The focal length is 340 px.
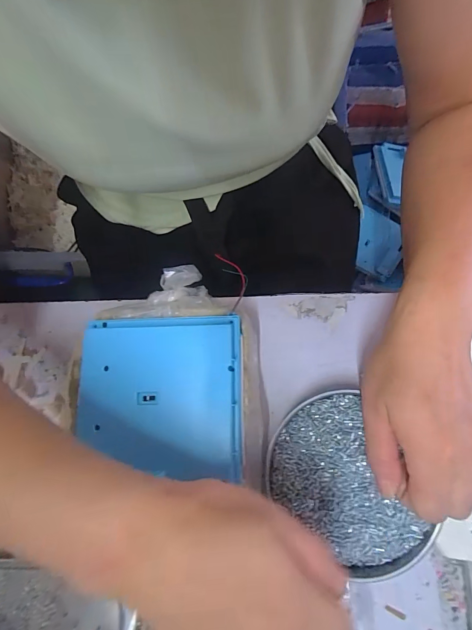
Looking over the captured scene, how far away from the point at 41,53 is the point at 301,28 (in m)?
0.143

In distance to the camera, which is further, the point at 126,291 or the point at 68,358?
the point at 126,291

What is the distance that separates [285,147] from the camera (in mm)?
284

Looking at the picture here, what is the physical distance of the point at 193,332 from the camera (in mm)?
273

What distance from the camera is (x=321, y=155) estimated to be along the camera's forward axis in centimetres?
42.3

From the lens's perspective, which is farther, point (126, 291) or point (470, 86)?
point (126, 291)

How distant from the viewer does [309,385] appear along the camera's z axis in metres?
0.303

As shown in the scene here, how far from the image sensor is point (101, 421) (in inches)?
10.30

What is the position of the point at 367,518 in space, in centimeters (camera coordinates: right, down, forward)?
(10.3, 15.9, 25.7)

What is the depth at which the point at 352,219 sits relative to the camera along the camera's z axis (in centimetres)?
47.9

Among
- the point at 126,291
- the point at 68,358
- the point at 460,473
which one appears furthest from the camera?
the point at 126,291

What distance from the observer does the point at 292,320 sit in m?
0.321

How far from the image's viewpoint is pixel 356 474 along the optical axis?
26.8cm

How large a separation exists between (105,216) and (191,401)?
27.6 centimetres

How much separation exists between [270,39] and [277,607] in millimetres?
297

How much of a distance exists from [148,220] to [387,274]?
0.610m

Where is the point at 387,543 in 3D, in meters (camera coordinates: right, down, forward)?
(0.117, 0.175, 0.253)

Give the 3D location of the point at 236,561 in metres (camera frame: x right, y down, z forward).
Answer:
(0.001, 0.117, 0.160)

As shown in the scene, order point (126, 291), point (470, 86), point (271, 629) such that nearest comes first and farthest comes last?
point (271, 629) → point (470, 86) → point (126, 291)

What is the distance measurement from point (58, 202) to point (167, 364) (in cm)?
90.7

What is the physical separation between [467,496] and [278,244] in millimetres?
297

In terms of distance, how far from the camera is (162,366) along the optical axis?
0.269m
